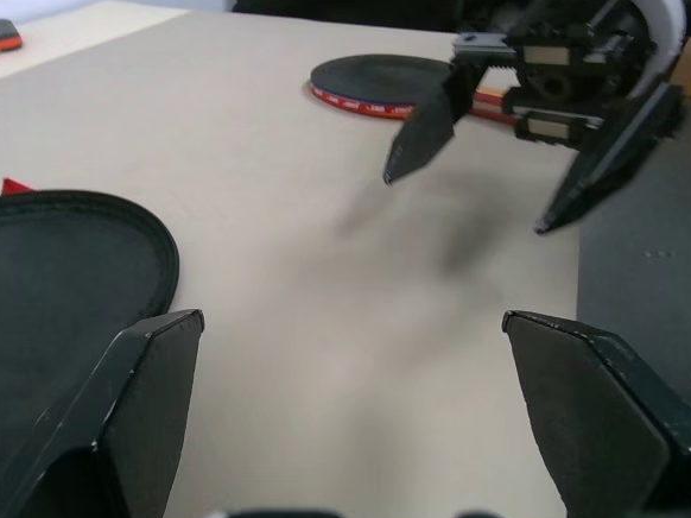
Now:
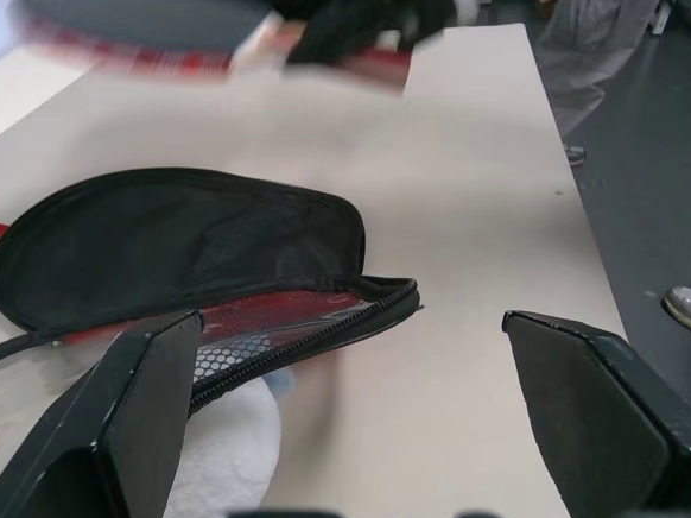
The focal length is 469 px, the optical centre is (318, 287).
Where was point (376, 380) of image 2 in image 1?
[280, 315]
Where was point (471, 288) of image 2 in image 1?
[418, 253]
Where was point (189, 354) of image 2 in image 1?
on the gripper
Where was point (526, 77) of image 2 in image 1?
hidden
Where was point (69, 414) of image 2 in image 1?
on the gripper
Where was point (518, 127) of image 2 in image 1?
hidden
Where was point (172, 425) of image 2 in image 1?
on the gripper
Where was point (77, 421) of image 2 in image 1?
on the gripper
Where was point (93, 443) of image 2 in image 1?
on the gripper
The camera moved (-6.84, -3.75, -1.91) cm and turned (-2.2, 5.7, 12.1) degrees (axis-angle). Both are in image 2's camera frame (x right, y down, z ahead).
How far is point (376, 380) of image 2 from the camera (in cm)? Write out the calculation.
Same point in image 1: (280, 315)
Lens distortion: small
Without the rotation = (280, 315) rotated by (2.2, -5.7, -12.1) degrees = (238, 310)
Parallax in x = 238 - 376 = -138 px
Pixels from centre = 238 - 318 = -80 px
Depth = (focal length × move right - pixels from centre × move ahead) / parallax = (469 × (-6.84) - (-80) × (-1.91)) / (-138) = (-3207.96 - 152.8) / (-138) = -3360.76 / (-138) = 24.4 cm
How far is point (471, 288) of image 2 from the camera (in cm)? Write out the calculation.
Same point in image 1: (418, 253)
Lens distortion: small
Without the rotation = (418, 253) rotated by (2.2, -5.7, -12.1) degrees = (360, 220)
Parallax in x = 360 - 471 = -111 px
Pixels from centre = 360 - 318 = 42 px
Depth = (focal length × move right - pixels from centre × move ahead) / parallax = (469 × (-6.84) - 42 × (-1.91)) / (-111) = (-3207.96 - (-80.22)) / (-111) = -3127.74 / (-111) = 28.2 cm
